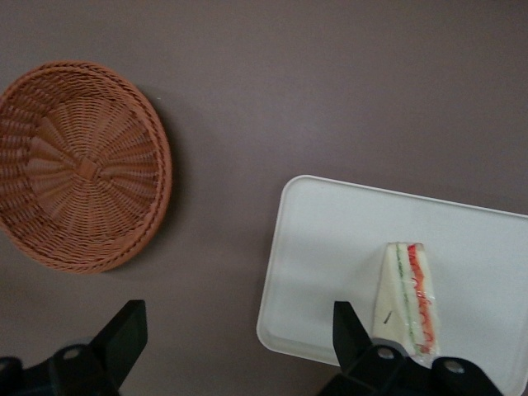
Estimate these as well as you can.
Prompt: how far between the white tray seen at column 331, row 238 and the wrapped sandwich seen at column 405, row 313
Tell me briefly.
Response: Estimated: 134 millimeters.

